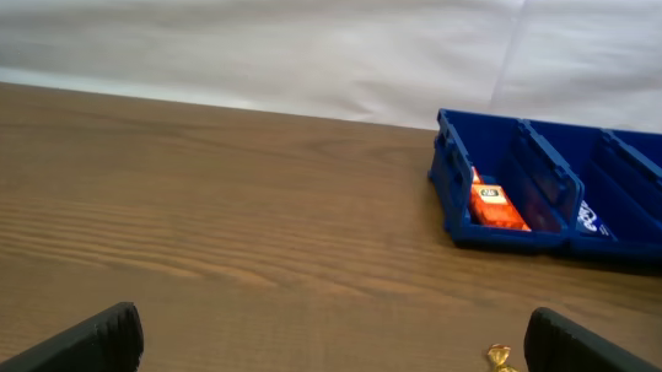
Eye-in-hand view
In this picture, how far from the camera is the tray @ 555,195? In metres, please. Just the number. 0.369
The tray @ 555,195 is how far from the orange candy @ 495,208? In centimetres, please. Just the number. 5.3
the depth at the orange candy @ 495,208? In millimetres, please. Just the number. 388
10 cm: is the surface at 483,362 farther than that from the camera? Yes.
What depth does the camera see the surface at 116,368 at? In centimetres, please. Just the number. 9.0
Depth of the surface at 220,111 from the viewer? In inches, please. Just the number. 23.7
